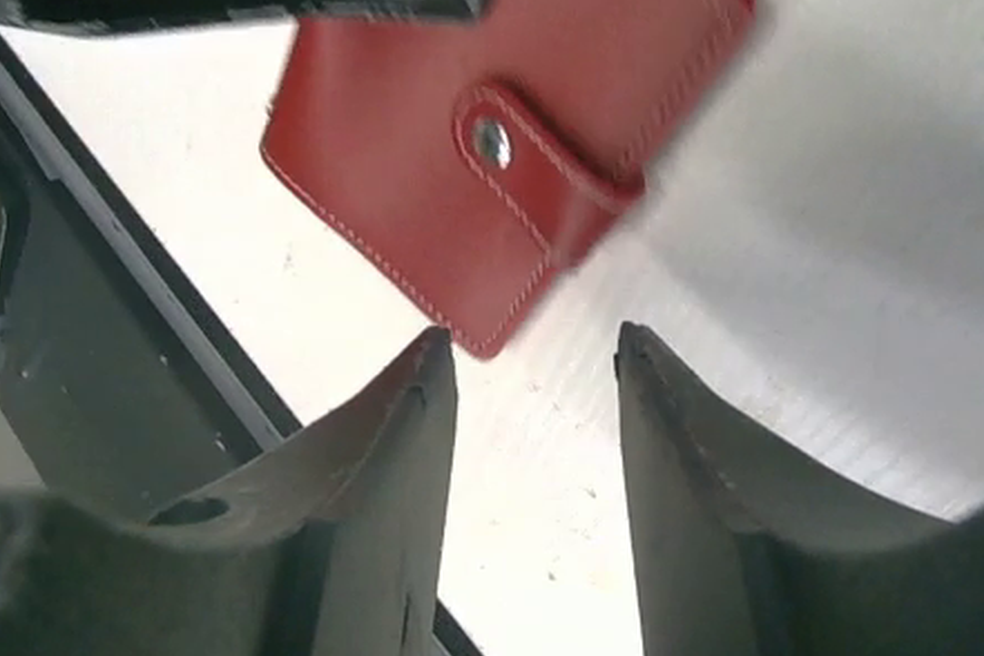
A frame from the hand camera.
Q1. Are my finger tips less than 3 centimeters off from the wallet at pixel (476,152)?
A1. No

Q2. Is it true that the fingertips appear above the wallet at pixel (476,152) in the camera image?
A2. No

